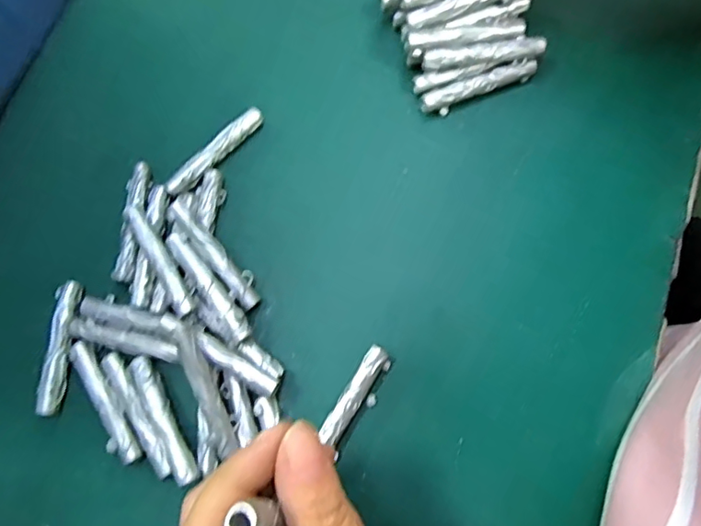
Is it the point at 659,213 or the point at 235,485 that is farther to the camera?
the point at 659,213

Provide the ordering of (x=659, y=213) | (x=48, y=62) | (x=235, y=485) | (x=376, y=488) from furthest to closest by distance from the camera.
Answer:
(x=48, y=62) > (x=659, y=213) > (x=376, y=488) > (x=235, y=485)

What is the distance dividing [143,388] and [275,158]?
132 mm

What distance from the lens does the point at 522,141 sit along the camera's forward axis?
28.8 centimetres

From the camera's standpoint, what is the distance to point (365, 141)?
0.292 meters

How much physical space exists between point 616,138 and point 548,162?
0.037 meters

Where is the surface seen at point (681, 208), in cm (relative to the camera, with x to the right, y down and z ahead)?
(16.3, -2.7, 27.0)

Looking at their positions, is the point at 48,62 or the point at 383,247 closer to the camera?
the point at 383,247

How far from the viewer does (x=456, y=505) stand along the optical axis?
241mm

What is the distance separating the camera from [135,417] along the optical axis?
0.247 meters

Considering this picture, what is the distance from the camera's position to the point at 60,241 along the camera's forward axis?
0.297m

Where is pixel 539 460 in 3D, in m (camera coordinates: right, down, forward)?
(0.083, 0.087, 0.241)

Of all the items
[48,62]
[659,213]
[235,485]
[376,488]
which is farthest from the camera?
[48,62]

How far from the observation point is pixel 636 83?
0.955ft

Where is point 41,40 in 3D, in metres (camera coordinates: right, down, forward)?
(-0.171, -0.123, 0.304)

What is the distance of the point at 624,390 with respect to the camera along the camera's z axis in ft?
0.810

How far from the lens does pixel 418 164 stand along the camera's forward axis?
28.7 cm

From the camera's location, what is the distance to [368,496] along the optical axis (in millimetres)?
243

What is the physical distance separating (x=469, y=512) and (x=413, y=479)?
28mm

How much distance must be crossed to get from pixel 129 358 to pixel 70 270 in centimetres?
7.1

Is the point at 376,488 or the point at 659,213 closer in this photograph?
the point at 376,488

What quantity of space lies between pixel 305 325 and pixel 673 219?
18.7cm
